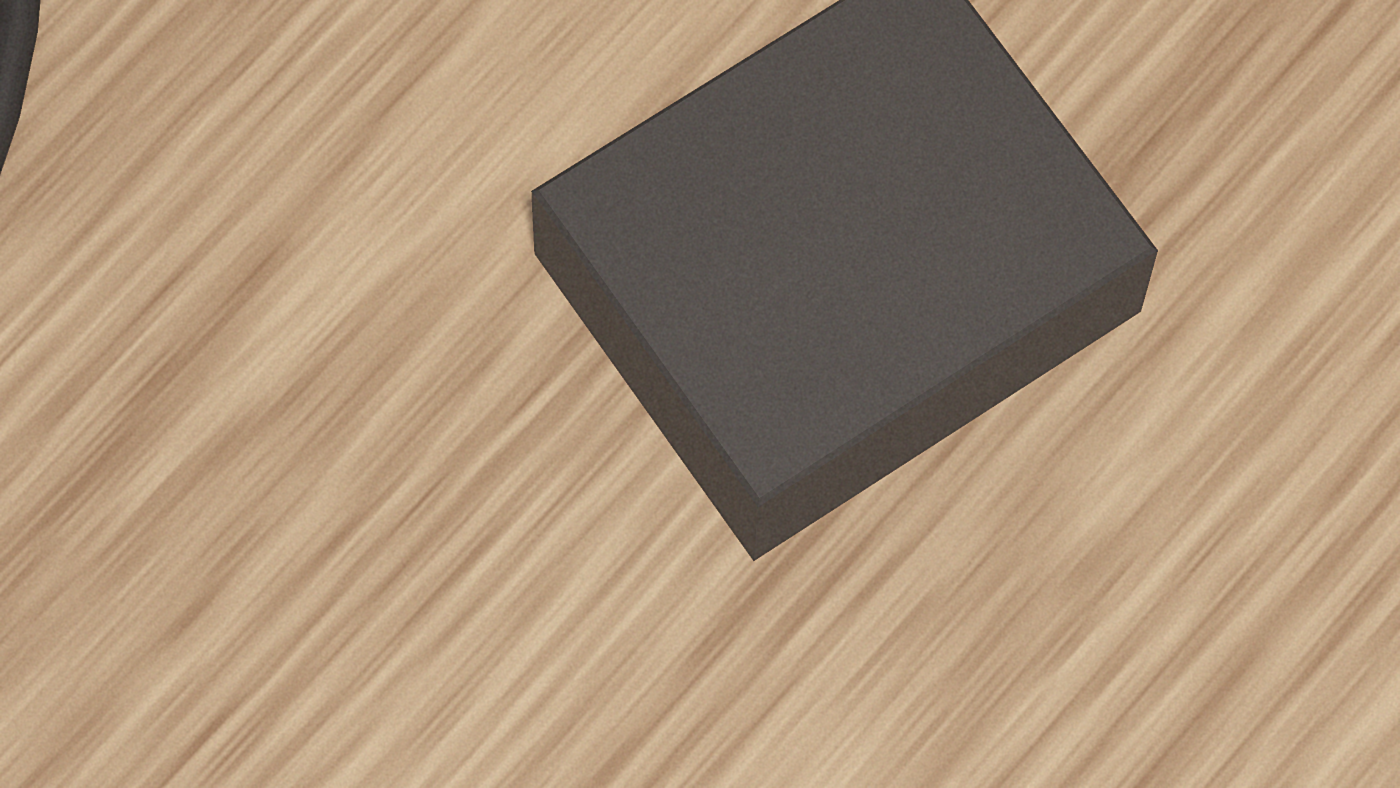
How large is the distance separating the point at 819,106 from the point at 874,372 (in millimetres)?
42

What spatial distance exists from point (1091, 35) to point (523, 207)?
0.300ft

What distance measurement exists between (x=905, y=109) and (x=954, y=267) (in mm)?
26

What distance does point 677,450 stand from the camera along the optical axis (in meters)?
0.73

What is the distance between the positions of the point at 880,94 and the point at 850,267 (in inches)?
1.09

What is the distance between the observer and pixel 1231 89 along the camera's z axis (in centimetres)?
75.5

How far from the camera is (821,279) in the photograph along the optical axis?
2.345ft

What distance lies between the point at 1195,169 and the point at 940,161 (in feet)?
0.16

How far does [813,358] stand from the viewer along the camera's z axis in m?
0.71

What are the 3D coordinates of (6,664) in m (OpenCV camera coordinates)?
(-0.101, 0.040, 0.722)

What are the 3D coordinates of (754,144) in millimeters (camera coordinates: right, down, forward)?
(8, -36, 722)

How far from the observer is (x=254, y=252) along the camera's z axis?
744 millimetres

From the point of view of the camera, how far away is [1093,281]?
0.71 meters

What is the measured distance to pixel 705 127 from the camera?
2.371ft

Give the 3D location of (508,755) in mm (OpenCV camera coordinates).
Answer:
(-28, 53, 718)

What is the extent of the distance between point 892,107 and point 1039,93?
39 mm

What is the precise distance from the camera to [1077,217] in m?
0.72

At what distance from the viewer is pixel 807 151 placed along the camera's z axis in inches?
28.41
